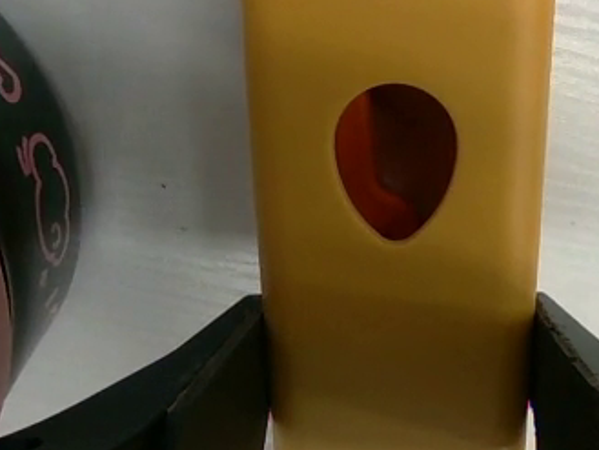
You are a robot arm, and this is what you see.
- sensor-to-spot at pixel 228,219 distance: 16.9 cm
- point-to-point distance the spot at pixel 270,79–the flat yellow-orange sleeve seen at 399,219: 3.1 cm
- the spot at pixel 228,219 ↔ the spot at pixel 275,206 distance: 5.3 cm
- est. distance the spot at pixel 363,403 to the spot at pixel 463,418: 1.8 cm
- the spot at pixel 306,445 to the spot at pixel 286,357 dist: 1.9 cm
